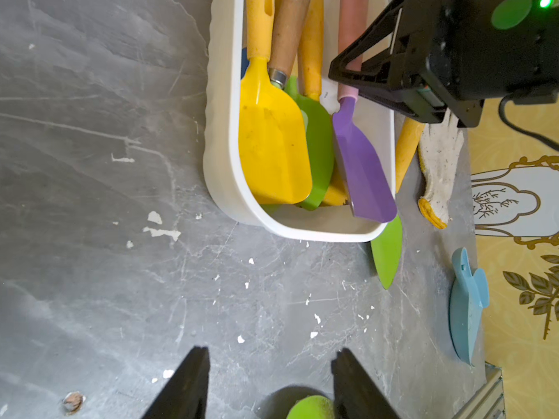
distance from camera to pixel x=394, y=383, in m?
0.340
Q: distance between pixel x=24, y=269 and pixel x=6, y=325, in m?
0.026
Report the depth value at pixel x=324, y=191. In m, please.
0.230
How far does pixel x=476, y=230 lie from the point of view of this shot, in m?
0.612
